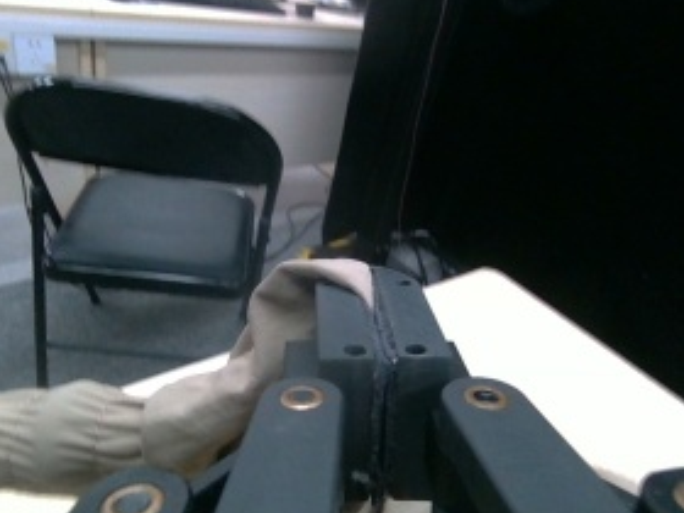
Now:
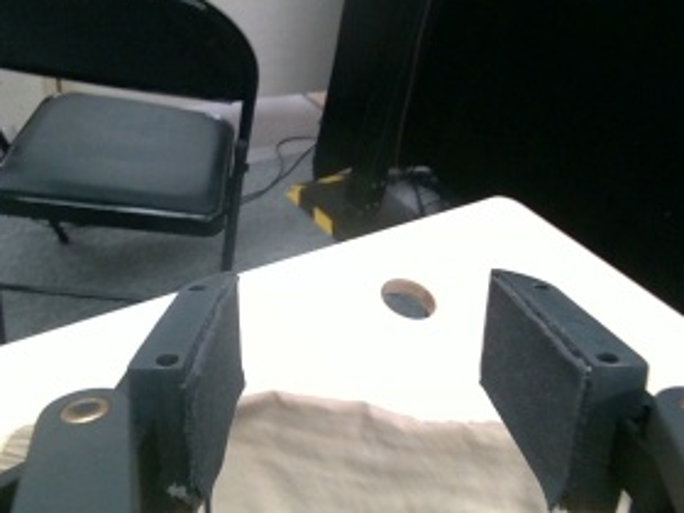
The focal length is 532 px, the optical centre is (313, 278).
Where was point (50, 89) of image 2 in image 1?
[90, 168]
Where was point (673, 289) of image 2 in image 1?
[654, 344]
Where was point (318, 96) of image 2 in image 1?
[327, 167]
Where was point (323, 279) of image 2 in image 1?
hidden
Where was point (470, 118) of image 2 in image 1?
[464, 188]
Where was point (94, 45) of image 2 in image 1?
[146, 144]
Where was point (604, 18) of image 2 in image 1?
[578, 106]
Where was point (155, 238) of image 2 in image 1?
[177, 298]
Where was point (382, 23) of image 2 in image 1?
[383, 108]
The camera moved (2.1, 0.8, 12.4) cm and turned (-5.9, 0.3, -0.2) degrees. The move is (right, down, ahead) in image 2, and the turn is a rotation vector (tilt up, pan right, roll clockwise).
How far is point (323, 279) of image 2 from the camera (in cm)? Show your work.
Match in image 1: hidden, so can't triangulate
Estimated depth ≈ 45.5 cm
